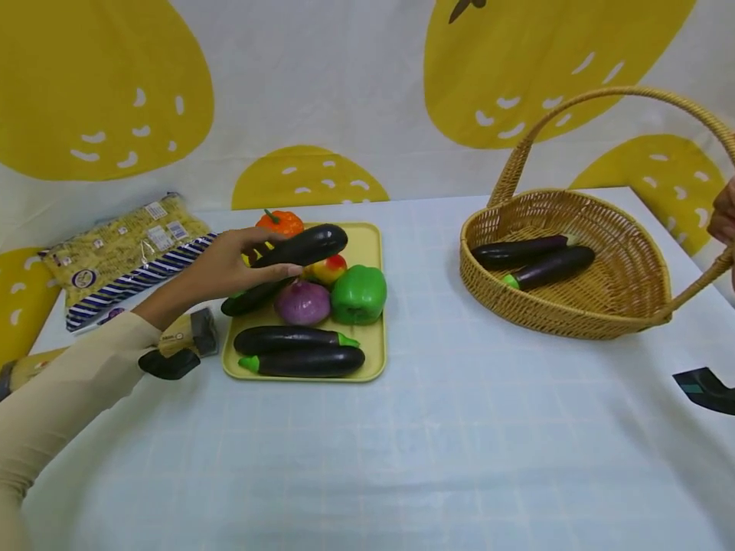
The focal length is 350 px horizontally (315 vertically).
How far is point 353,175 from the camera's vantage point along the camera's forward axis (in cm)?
63.4

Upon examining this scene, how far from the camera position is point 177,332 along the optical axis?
18.04 inches

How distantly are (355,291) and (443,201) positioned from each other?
0.330m

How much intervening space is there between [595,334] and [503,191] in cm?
24.7

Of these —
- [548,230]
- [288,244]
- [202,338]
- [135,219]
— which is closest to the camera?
[288,244]

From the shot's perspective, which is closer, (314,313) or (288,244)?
(288,244)

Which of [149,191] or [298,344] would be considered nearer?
[298,344]

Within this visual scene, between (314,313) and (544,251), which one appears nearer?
(314,313)

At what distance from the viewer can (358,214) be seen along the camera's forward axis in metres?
0.657

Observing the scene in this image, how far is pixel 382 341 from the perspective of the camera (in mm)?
490

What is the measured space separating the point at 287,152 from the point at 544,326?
1.602 ft

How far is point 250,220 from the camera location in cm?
65.1

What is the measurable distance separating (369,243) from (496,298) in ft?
0.714

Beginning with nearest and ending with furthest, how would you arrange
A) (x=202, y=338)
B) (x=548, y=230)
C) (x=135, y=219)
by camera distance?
(x=202, y=338) < (x=135, y=219) < (x=548, y=230)

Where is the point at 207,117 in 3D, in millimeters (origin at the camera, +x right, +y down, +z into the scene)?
(-248, -273, 528)

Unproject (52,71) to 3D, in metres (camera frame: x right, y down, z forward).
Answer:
(-0.396, -0.287, 0.410)

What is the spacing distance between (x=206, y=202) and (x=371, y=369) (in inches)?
18.42

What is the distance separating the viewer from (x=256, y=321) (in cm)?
49.4

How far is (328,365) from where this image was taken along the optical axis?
18.13 inches

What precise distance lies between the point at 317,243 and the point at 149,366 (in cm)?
22.5

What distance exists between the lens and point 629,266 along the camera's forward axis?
537mm

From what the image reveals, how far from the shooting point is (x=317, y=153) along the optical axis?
1.938 feet

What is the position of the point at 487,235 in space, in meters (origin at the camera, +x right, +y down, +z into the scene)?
(0.191, -0.071, 0.591)
